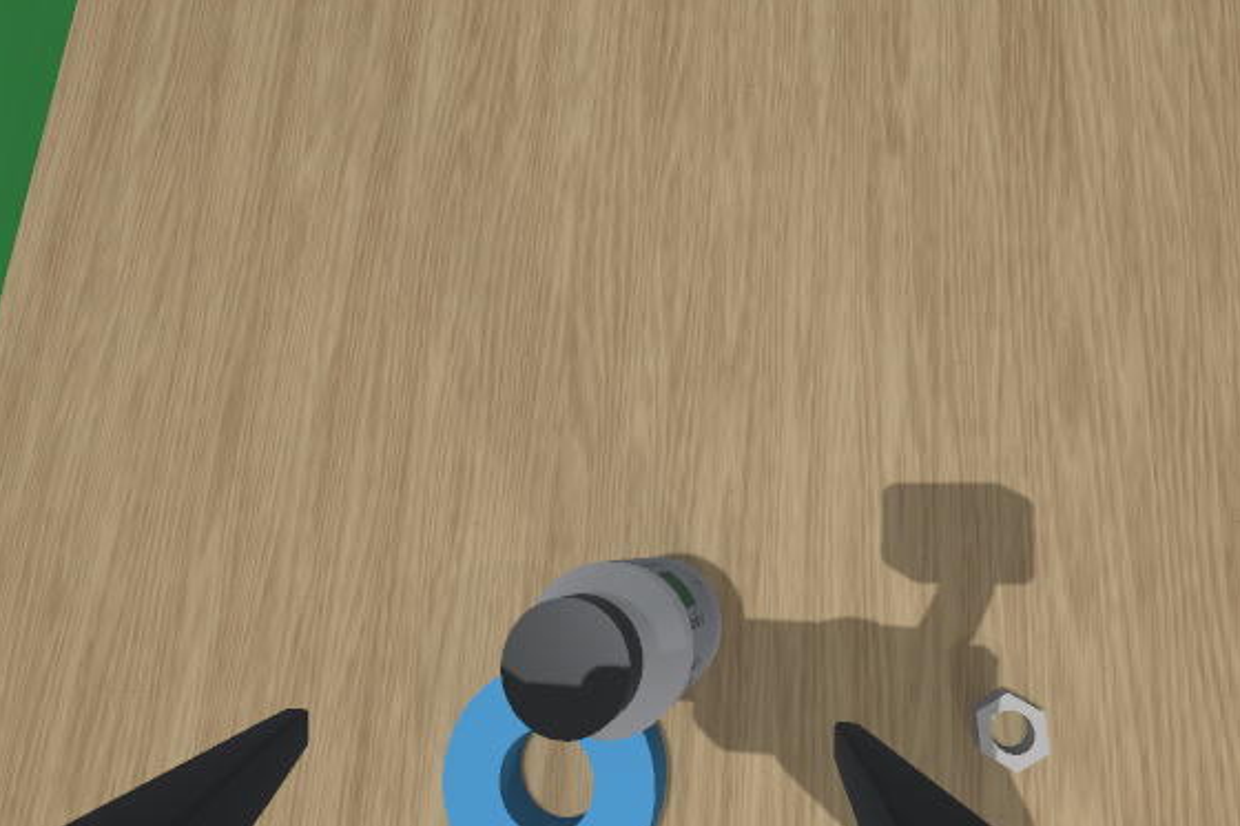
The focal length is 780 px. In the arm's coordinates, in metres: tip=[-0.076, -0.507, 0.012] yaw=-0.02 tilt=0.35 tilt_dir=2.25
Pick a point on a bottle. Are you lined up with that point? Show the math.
Bottle: at (610, 647)
Spot straight below the gripper: (655, 668)
Gap right in the image ≈ -0.006 m
Gap up in the image ≈ 0.007 m
Image right, in the arm's axes = (cos(yaw), sin(yaw)) = (cos(-0.02), sin(-0.02)) = (1.000, -0.020)
Image up, in the arm's axes = (-sin(yaw), cos(yaw)) = (0.020, 1.000)
Move = gap right * image right + gap up * image up = -0.006 * (1.000, -0.020) + 0.007 * (0.020, 1.000) = (-0.006, 0.007) m
New position = tip + move = (-0.076, -0.507) + (-0.006, 0.007) = (-0.082, -0.500) m
Distance to move = sqrt((-0.006)^2 + 0.007^2) = 0.009 m
Lined up (within 0.02 m)? 0.009 < 0.02, so yes
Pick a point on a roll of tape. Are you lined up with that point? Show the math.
Roll of tape: at (521, 824)
Spot straight below the gripper: (655, 668)
Gap right in the image ≈ -0.056 m
Gap up in the image ≈ -0.061 m
Image right, in the arm's axes = (cos(yaw), sin(yaw)) = (cos(-0.02), sin(-0.02)) = (1.000, -0.020)
Image up, in the arm's axes = (-sin(yaw), cos(yaw)) = (0.020, 1.000)
Move = gap right * image right + gap up * image up = -0.056 * (1.000, -0.020) + (-0.061) * (0.020, 1.000) = (-0.057, -0.060) m
New position = tip + move = (-0.076, -0.507) + (-0.057, -0.060) = (-0.133, -0.567) m
Distance to move = sqrt((-0.057)^2 + (-0.060)^2) = 0.083 m
Lined up (within 0.02 m)? 0.083 >= 0.02, so no
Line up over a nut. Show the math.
Nut: at (1026, 747)
Spot straight below the gripper: (655, 668)
Gap right in the image ≈ 0.099 m
Gap up in the image ≈ -0.028 m
Image right, in the arm's axes = (cos(yaw), sin(yaw)) = (cos(-0.02), sin(-0.02)) = (1.000, -0.020)
Image up, in the arm's axes = (-sin(yaw), cos(yaw)) = (0.020, 1.000)
Move = gap right * image right + gap up * image up = 0.099 * (1.000, -0.020) + (-0.028) * (0.020, 1.000) = (0.098, -0.030) m
New position = tip + move = (-0.076, -0.507) + (0.098, -0.030) = (0.022, -0.537) m
Distance to move = sqrt(0.098^2 + (-0.030)^2) = 0.102 m
Already lined up (within 0.02 m)? 0.102 >= 0.02, so no
